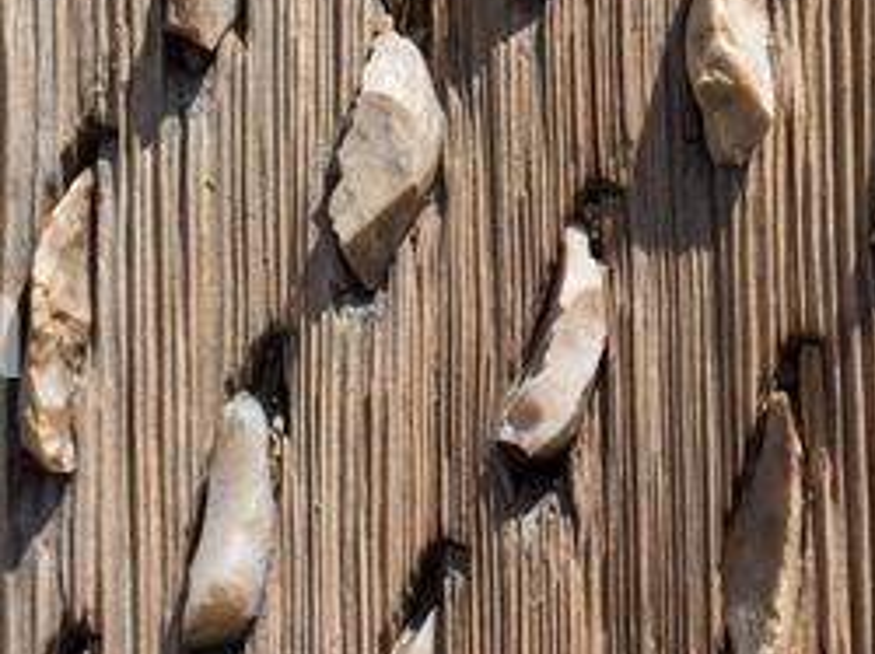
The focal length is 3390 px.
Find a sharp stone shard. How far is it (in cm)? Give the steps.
Location: (57, 330)
Opposite edges: (47, 470), (82, 173)
Size in pixels = √((82 - 47)² + (470 - 173)²) = 299 px
Physical size ≈ 4.3 cm
Distance from the camera = focal length × physical size / size in pixels = 3390 × 4.3 / 299 = 48.8 cm
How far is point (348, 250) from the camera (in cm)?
47.9
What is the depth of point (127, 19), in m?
0.490
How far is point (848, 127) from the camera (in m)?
0.468
